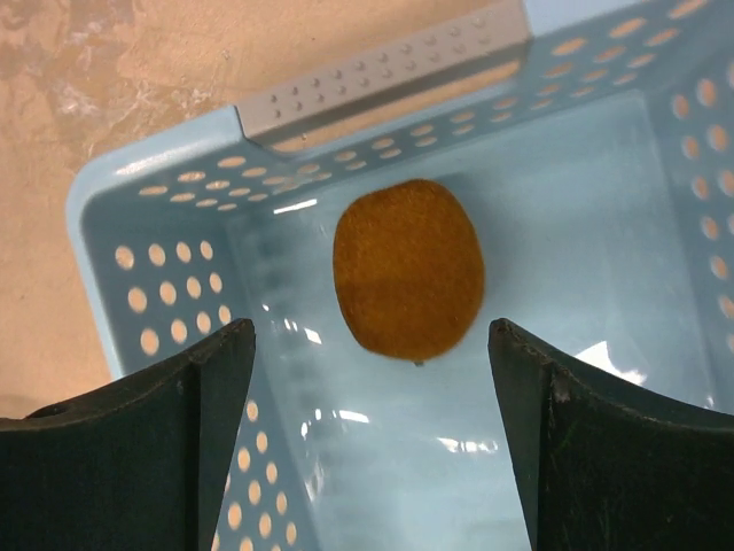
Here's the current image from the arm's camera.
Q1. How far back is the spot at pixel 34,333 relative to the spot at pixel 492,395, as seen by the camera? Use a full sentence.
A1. The spot at pixel 34,333 is more remote from the camera than the spot at pixel 492,395 by 0.045 meters.

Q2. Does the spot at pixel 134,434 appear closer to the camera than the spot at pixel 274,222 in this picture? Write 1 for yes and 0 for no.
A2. 1

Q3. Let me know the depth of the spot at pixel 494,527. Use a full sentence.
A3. The spot at pixel 494,527 lies at roughly 0.206 meters from the camera.

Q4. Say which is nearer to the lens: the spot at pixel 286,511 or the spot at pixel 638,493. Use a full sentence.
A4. Of the spot at pixel 638,493 and the spot at pixel 286,511, the one nearer the lens is the spot at pixel 638,493.

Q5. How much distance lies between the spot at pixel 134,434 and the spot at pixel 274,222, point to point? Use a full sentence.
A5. distance from the spot at pixel 134,434 to the spot at pixel 274,222 is roughly 0.144 meters

